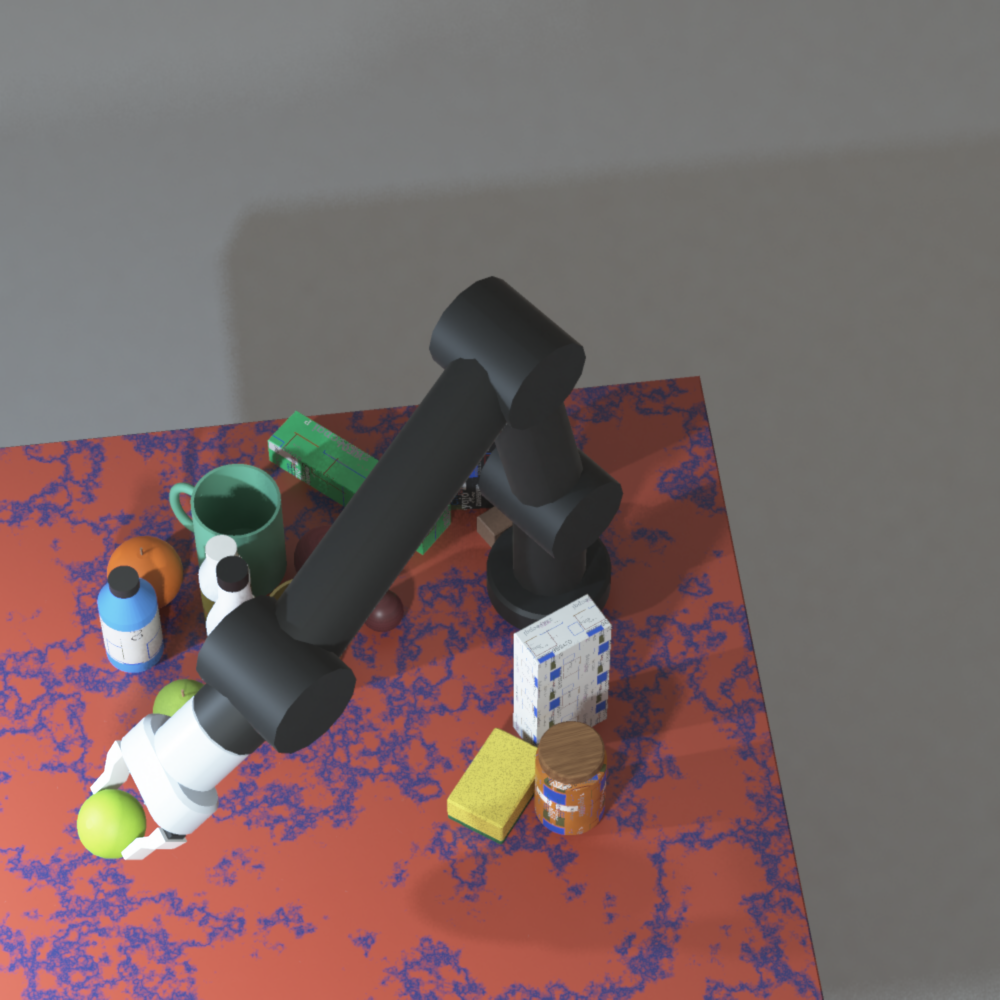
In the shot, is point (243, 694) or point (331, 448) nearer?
point (243, 694)

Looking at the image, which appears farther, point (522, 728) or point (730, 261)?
point (730, 261)

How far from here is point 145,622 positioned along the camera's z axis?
3255mm

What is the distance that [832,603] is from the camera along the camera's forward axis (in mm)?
4181

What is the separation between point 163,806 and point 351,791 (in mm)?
330

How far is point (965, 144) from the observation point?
459.7 centimetres

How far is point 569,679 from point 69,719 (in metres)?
0.50

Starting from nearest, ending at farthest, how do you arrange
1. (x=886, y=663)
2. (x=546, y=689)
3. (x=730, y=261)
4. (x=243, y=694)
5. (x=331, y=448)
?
(x=243, y=694) → (x=546, y=689) → (x=331, y=448) → (x=886, y=663) → (x=730, y=261)

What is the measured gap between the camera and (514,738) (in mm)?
3236

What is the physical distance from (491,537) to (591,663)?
0.25m

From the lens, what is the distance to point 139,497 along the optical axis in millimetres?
3436

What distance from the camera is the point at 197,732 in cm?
292.1

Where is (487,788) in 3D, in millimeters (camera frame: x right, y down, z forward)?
(-12, 274, 3205)

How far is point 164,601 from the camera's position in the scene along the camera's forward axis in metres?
3.33

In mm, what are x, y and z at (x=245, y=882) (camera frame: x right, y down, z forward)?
(-240, 361, 3188)

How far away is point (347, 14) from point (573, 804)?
6.119ft

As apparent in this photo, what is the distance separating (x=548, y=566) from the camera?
3283 mm
